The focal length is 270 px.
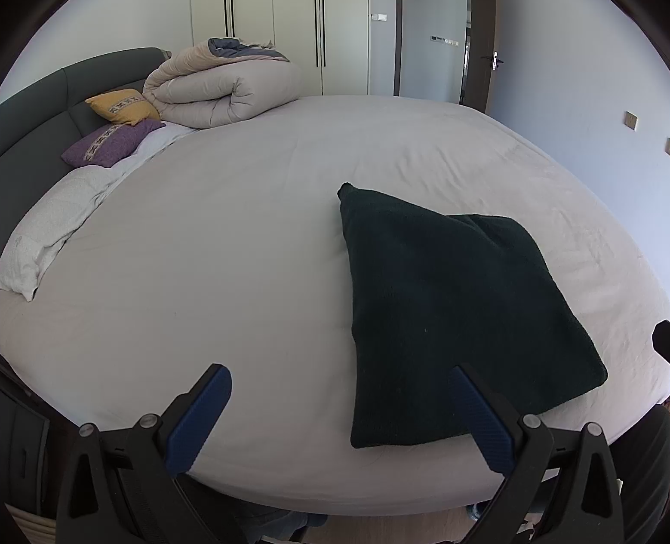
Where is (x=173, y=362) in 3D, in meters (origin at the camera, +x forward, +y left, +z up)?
(0.214, 0.158, -0.086)

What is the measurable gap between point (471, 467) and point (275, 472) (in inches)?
5.89

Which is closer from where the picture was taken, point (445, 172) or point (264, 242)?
point (264, 242)

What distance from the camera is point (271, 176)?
0.489 metres

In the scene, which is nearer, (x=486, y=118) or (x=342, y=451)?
(x=342, y=451)

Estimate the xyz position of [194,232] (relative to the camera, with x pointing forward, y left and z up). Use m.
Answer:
(0.367, 0.217, 0.063)

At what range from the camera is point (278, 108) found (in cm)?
109.2

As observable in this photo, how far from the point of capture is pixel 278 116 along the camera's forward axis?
3.067 ft

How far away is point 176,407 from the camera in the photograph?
0.070 m

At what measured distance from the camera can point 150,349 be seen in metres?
0.223

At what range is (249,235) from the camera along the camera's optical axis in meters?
0.353

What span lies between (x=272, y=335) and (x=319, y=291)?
68 millimetres

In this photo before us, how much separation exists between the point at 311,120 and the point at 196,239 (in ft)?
2.279

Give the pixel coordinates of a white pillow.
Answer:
(55, 222)

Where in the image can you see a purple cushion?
[111, 143]

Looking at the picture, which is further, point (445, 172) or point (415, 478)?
point (445, 172)

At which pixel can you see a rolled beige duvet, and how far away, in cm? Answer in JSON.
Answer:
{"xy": [218, 91], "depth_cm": 85.3}

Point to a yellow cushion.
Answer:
(124, 105)

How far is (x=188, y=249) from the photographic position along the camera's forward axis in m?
0.338

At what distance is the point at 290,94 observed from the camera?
1.131 meters

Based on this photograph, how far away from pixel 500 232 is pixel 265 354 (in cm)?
31.0
